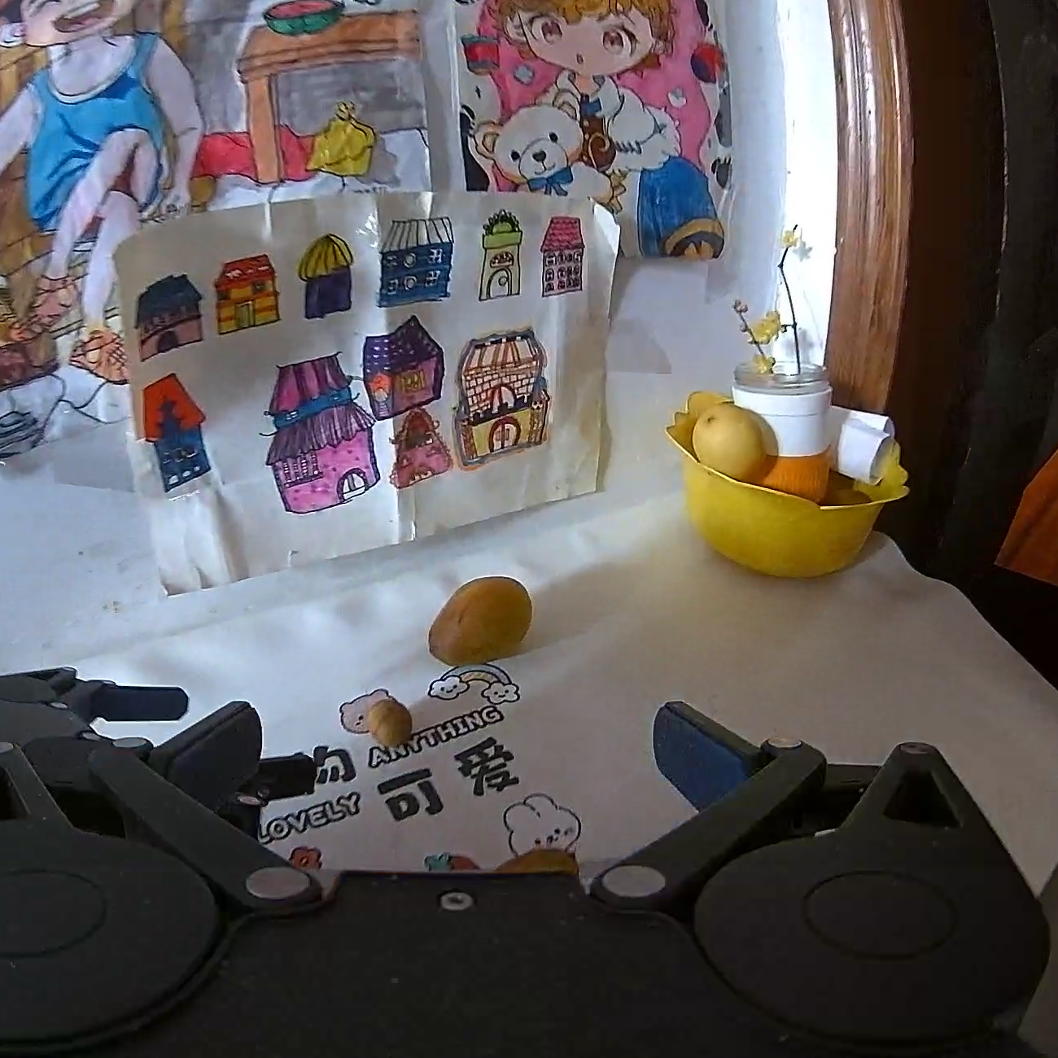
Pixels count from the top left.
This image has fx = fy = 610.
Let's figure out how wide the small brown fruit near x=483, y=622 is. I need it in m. About 0.067 m across.
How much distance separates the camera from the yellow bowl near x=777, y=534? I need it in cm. It's 41.1 cm away.
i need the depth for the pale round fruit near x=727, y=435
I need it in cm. The pale round fruit near x=727, y=435 sits about 39.1 cm away.
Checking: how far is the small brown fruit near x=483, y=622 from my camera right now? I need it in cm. I'd say 38.3 cm.
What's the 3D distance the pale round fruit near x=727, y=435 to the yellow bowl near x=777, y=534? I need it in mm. The distance is about 87 mm.
